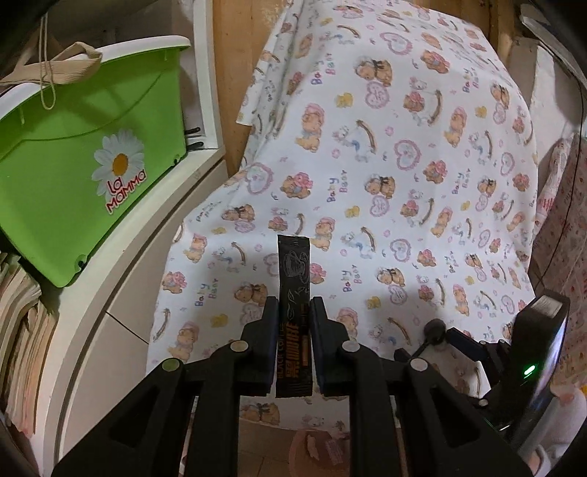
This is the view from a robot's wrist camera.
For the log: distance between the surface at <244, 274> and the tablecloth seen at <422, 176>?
roughly 24.2cm
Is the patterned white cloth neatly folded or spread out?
The patterned white cloth is spread out.
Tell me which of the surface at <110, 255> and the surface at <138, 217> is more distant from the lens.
the surface at <138, 217>
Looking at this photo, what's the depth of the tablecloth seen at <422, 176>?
roughly 22.4cm
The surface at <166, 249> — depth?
roughly 35.9cm
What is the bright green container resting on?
The green container is resting on a pale ledge.
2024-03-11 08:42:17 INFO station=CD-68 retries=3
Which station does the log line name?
The log line names station CD-68.
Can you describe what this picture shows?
A black gripper holds a dark, narrow object in front of a white cloth printed with teddy bears, with a bright green container on a pale ledge to the left and a black device at the lower right.
